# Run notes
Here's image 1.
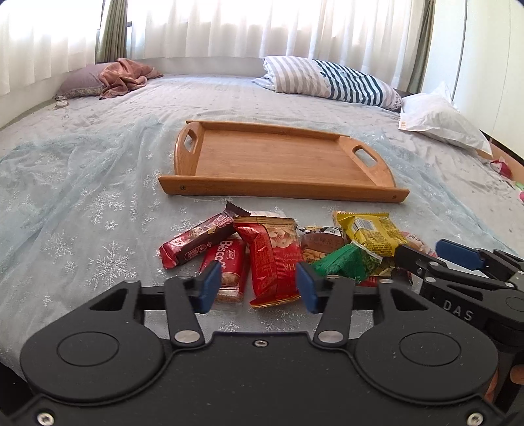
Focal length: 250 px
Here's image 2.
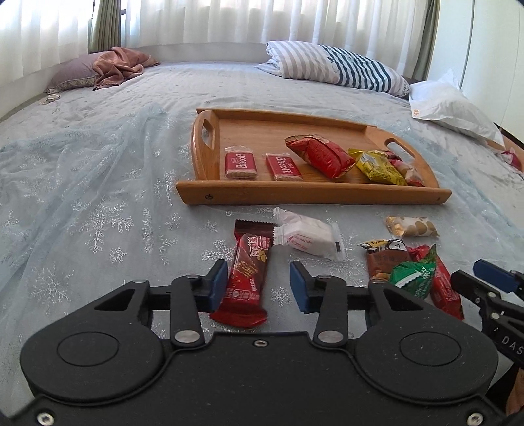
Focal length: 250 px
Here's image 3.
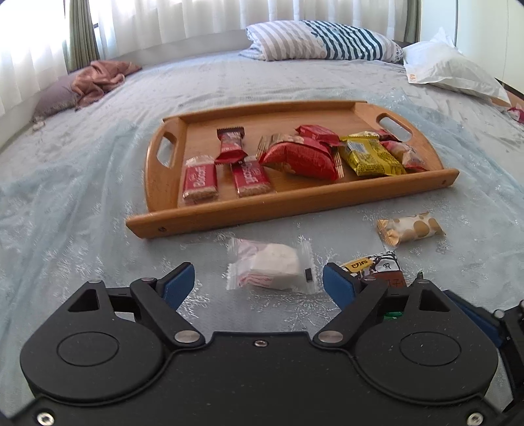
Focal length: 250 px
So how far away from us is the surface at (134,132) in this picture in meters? 0.381
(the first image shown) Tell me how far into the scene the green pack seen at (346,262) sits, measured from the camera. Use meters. 0.196
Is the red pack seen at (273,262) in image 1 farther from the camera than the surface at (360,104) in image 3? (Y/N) N
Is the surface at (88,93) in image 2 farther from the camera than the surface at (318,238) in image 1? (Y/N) Y
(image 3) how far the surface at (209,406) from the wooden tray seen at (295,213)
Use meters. 0.191
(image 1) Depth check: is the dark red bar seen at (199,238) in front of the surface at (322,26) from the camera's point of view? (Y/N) Y
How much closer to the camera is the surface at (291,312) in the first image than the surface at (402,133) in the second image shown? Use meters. 0.283
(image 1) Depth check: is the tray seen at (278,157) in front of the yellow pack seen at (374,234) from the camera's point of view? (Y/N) N
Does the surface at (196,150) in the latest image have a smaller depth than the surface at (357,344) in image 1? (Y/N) N
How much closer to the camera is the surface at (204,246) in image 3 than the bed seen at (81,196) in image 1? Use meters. 0.060
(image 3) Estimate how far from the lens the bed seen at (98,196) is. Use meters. 0.251
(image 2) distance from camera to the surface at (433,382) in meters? 0.034
